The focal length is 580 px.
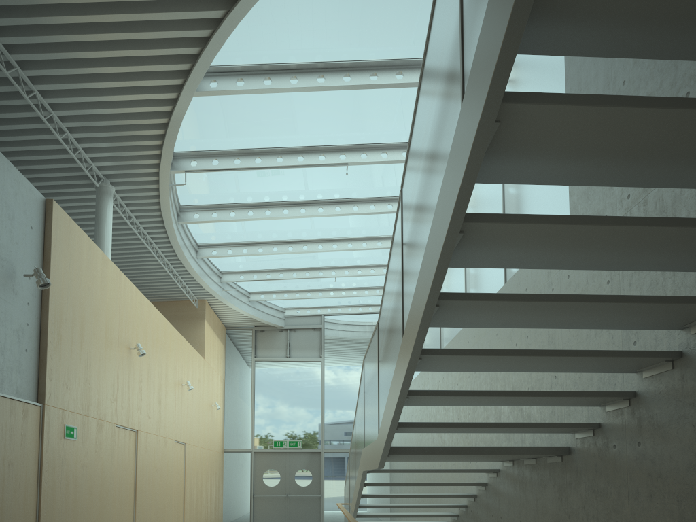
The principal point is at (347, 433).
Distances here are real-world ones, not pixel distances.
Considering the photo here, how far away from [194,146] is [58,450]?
464cm

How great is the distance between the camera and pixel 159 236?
9.67 metres

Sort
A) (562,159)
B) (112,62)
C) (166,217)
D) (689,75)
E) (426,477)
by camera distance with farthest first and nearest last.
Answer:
(426,477), (166,217), (112,62), (689,75), (562,159)

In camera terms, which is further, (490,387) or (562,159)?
(490,387)

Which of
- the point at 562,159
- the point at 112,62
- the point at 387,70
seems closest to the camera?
the point at 562,159

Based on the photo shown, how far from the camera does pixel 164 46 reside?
17.6 feet

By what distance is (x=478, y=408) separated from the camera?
7.39 m

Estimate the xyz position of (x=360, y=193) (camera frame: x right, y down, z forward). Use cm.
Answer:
(21, -403, 968)

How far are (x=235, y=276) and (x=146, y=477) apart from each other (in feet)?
20.0

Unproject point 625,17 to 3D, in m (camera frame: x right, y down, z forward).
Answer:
(0.79, -1.19, 1.64)

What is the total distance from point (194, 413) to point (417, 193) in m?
10.1

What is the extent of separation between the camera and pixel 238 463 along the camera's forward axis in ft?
53.4

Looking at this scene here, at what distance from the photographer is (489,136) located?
182cm

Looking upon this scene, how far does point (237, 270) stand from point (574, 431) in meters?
10.3

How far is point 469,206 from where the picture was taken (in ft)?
26.3

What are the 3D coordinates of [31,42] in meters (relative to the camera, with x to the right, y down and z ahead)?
(-2.82, -3.49, 5.15)

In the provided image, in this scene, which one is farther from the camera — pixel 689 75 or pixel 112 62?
pixel 112 62

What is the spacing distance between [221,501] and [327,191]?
9.25m

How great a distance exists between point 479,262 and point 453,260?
0.13 metres

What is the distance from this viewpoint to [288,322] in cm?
1667

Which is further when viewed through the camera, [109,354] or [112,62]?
[109,354]

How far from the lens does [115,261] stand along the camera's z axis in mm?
10691

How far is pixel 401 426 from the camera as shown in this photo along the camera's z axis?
13.6 feet
